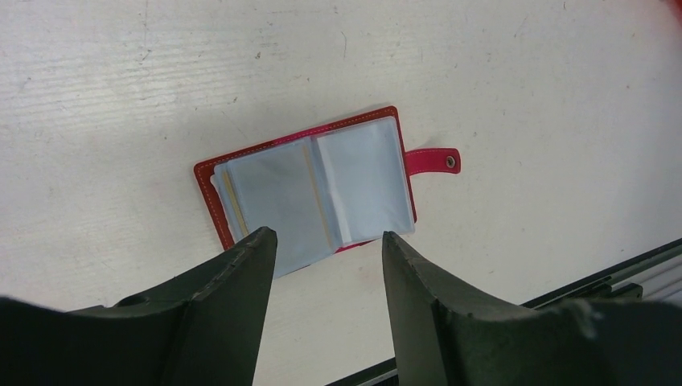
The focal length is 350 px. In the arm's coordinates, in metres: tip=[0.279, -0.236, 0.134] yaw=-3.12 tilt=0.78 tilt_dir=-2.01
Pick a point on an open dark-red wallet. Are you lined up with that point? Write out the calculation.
Open dark-red wallet: at (310, 193)
Where the gripper would land, going straight down: (271, 190)
Error right in the picture ≈ 0.029 m
Error up in the picture ≈ -0.005 m
Picture right, in the arm's axes = (cos(yaw), sin(yaw)) = (cos(-3.12), sin(-3.12)) = (-1.000, -0.022)
Picture up, in the arm's axes = (-sin(yaw), cos(yaw)) = (0.022, -1.000)
Move = error right × picture right + error up × picture up = 0.029 × (-1.000, -0.022) + (-0.005) × (0.022, -1.000) = (-0.029, 0.004) m
Goal = tip + move = (0.279, -0.236) + (-0.029, 0.004) = (0.250, -0.232) m
Length of the move = √((-0.029)² + 0.004²) = 0.029 m
Lined up (within 0.02 m)? 0.029 ≥ 0.02, so no
